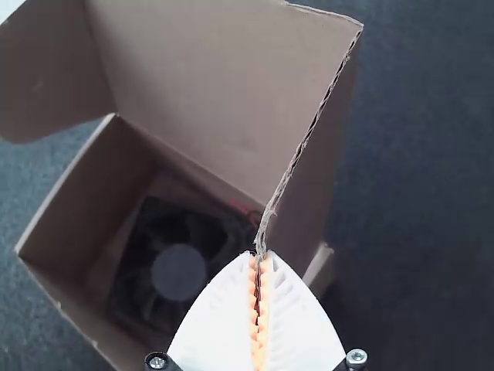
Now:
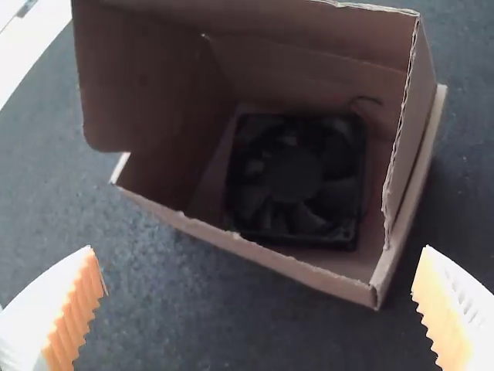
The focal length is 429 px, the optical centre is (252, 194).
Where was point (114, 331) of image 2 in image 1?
out of view
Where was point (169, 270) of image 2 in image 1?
[56, 360]
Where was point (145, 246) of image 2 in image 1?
[36, 335]
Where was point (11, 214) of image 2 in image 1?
out of view
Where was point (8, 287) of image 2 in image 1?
out of view
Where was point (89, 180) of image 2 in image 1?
out of view
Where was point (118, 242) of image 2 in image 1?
[16, 328]
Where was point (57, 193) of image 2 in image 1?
out of view
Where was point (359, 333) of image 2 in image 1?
out of view
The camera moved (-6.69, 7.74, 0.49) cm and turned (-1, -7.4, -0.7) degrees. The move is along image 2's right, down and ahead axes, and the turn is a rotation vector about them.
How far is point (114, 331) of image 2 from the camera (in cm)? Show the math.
Same point in image 1: out of view, so can't triangulate
Depth by eye: about 31.4 cm
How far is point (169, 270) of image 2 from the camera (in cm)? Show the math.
Same point in image 1: (56, 360)
Lens distortion: too large to triangulate
Depth by eye: about 32.1 cm
